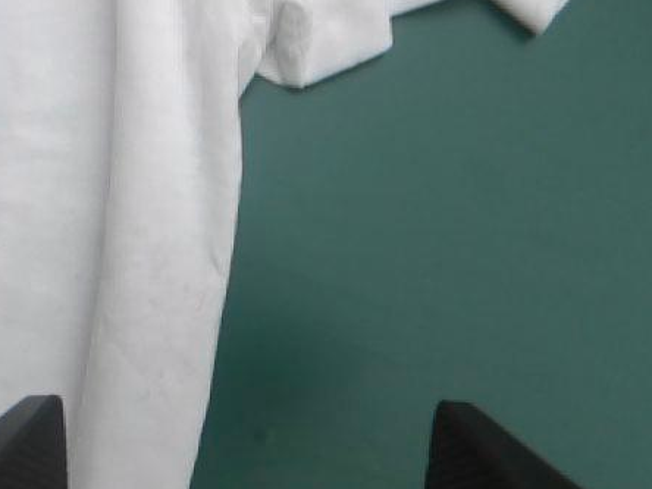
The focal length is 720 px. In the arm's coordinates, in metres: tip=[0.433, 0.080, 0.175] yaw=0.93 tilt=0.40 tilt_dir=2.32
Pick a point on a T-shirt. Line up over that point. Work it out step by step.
T-shirt: at (9, 162)
Going straight down, the gripper lands at: (219, 377)
Error right in the image ≈ -0.063 m
Error up in the image ≈ 0.061 m
Image right, in the arm's axes = (cos(yaw), sin(yaw)) = (cos(0.93), sin(0.93)) = (0.598, 0.802)
Image up, in the arm's axes = (-sin(yaw), cos(yaw)) = (-0.802, 0.598)
Move = error right × image right + error up × image up = -0.063 × (0.598, 0.802) + 0.061 × (-0.802, 0.598) = (-0.087, -0.014) m
Target = tip + move = (0.433, 0.080) + (-0.087, -0.014) = (0.346, 0.066) m
Length of the move = √((-0.087)² + (-0.014)²) = 0.088 m
Lined up before moving (within 0.02 m)? 0.088 ≥ 0.02, so no
